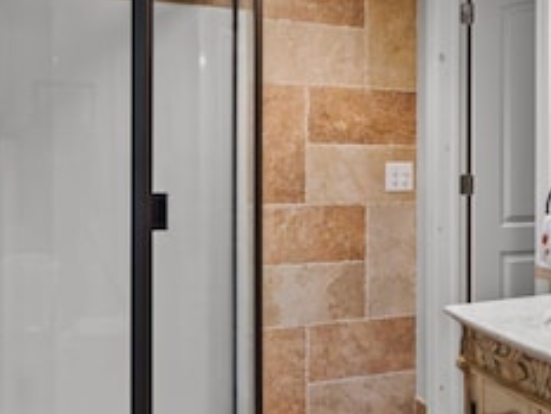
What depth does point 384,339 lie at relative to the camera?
3.31 metres

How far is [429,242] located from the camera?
10.5 ft

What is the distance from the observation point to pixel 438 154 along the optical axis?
10.2 feet

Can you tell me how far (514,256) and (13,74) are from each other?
207 cm

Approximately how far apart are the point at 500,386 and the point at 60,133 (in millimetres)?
1824

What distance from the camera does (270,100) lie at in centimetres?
314

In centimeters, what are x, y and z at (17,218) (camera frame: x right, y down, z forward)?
(-84, 3, 284)

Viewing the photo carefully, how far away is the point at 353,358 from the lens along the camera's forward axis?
329cm

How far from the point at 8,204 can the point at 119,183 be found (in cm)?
36

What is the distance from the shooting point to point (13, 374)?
286 centimetres

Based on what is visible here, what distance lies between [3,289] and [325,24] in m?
1.55

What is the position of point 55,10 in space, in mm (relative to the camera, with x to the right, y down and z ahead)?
(-726, -689, 2795)

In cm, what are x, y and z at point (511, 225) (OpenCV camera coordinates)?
(105, 9, 316)

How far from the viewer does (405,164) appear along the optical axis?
328 cm

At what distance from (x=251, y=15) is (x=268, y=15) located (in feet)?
1.35

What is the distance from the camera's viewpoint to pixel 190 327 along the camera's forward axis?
2833 mm

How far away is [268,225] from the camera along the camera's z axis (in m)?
3.19
